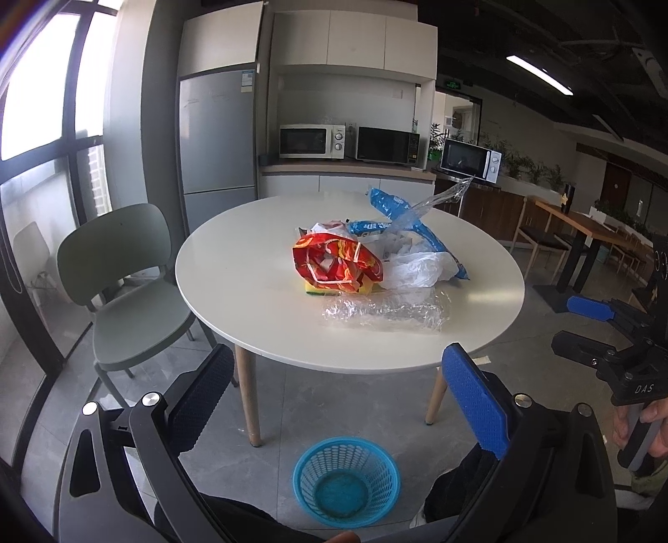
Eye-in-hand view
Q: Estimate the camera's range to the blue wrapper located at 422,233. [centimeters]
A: Its depth is about 37.5 centimeters.
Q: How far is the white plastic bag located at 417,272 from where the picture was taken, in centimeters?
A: Close to 29.9 centimeters.
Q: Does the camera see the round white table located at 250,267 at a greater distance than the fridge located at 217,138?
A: No.
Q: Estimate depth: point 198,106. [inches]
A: I'd estimate 44.1 inches.
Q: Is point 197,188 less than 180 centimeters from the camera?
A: Yes.
